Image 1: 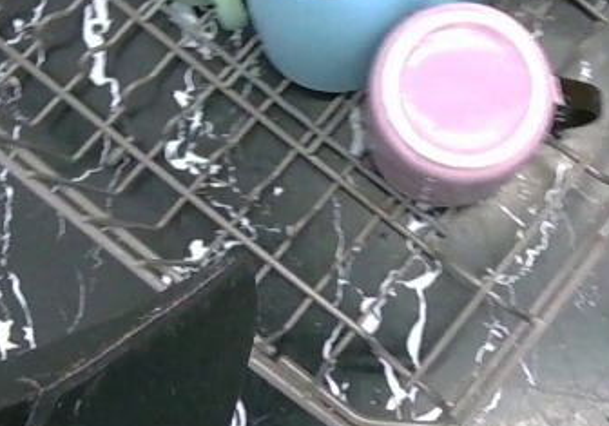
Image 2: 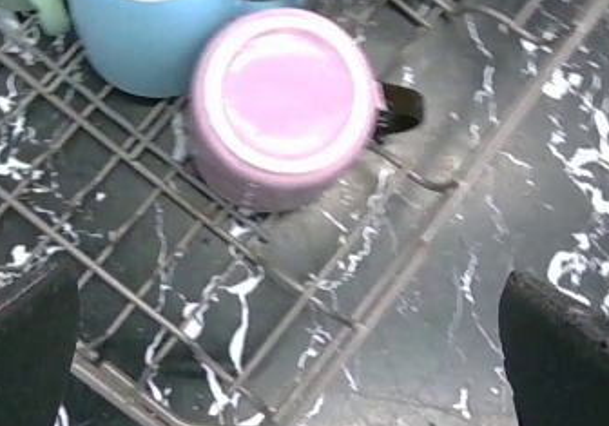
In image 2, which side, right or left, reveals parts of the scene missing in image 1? Right.
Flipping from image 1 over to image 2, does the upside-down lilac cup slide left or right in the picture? Left.
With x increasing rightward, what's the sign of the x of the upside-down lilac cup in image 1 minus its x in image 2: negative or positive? Positive.
